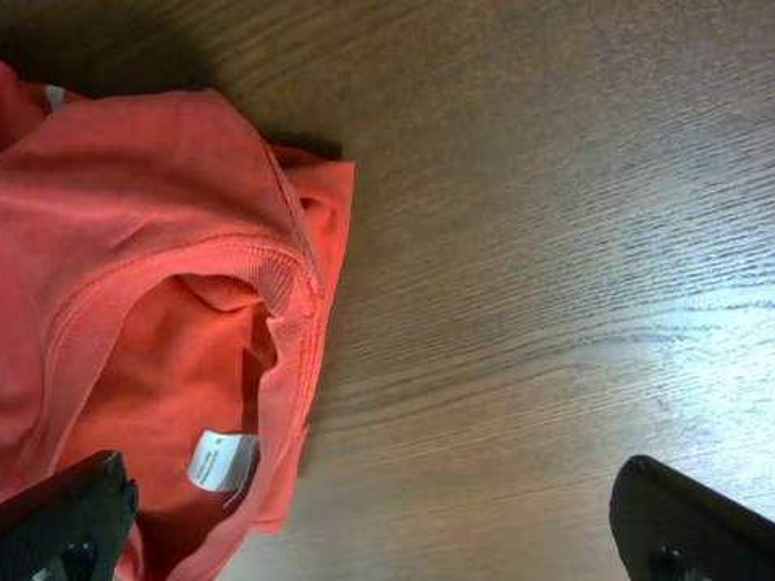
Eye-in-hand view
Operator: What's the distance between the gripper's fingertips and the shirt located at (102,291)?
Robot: 0.124 metres.
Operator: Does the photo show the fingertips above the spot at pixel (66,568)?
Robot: Yes.
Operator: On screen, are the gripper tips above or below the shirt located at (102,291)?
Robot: Below.
